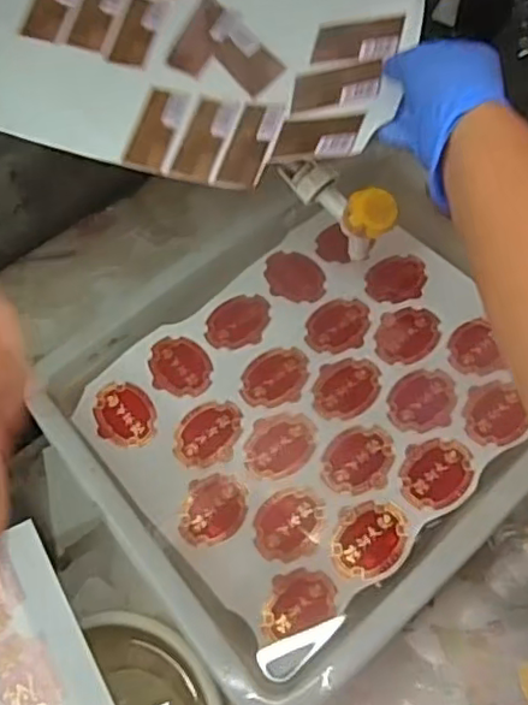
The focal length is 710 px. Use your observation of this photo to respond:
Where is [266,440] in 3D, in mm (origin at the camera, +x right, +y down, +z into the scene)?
(2, 79, 649)

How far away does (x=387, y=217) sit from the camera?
1.840 ft

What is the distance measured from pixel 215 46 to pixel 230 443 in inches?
13.51

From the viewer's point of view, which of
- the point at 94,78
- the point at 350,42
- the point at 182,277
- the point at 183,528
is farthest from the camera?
the point at 182,277

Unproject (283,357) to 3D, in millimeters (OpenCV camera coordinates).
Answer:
(18, 5, 686)

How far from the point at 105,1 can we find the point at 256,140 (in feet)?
0.66

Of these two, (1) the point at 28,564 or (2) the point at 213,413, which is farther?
(2) the point at 213,413

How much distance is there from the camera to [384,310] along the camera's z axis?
0.70 metres

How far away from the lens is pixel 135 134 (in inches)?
21.77

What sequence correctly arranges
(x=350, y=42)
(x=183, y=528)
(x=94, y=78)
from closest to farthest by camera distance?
1. (x=350, y=42)
2. (x=94, y=78)
3. (x=183, y=528)

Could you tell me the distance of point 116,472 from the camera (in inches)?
25.89

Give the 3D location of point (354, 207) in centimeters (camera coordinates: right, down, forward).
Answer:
(7.3, -11.8, 57.0)

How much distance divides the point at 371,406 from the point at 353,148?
0.26m

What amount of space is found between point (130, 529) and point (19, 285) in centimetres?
43.4

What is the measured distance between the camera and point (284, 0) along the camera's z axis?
0.55m

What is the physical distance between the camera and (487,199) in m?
0.33

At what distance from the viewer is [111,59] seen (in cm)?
57.2

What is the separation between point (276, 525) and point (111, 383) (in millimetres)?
209

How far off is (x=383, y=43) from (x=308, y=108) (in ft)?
0.23

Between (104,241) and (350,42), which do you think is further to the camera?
(104,241)

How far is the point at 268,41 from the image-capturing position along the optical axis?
1.788 ft

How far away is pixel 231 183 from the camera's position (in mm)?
525

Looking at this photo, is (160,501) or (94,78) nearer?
(94,78)
